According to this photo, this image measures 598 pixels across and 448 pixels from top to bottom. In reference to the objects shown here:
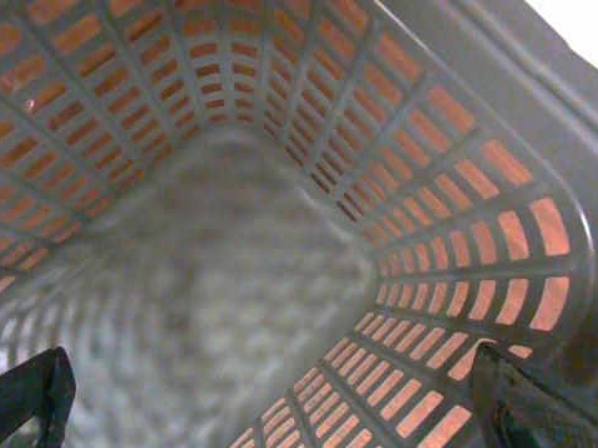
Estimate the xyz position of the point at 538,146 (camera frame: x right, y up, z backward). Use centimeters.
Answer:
(9.6, 3.1, -16.7)

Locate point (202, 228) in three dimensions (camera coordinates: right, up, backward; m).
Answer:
(-0.093, -0.004, -0.384)

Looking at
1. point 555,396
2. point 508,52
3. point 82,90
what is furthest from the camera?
point 82,90

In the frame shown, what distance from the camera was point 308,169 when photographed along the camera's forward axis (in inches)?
15.04

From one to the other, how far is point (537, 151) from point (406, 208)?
123 mm

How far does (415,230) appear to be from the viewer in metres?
0.298

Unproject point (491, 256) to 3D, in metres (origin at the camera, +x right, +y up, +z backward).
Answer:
(0.105, -0.018, -0.226)

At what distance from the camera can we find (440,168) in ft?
0.743

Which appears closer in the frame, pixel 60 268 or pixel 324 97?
pixel 324 97

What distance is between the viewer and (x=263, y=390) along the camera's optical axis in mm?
363

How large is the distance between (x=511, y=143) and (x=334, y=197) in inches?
8.22

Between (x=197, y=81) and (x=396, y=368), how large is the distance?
10.25 inches

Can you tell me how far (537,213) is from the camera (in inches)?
7.34

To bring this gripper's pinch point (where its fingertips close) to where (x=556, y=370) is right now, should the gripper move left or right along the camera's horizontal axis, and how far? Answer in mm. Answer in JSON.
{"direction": "right", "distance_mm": 104}

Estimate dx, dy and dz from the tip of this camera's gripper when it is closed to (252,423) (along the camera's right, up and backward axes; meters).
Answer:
(-0.035, -0.144, -0.260)

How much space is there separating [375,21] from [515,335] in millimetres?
158

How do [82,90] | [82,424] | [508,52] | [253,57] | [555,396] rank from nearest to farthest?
[555,396]
[508,52]
[82,90]
[253,57]
[82,424]

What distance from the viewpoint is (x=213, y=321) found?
1.210 ft

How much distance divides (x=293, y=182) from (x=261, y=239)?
0.065 meters

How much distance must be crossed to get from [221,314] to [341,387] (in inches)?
5.47

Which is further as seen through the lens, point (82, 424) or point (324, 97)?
point (82, 424)

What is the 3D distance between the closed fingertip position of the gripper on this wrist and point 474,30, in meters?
0.142

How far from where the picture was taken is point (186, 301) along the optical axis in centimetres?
37.0

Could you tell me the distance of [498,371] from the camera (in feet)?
0.282

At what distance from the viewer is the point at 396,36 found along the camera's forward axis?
0.185 m

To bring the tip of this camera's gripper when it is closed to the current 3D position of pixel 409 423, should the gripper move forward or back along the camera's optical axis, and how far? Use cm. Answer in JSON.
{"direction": "forward", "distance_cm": 9.9}
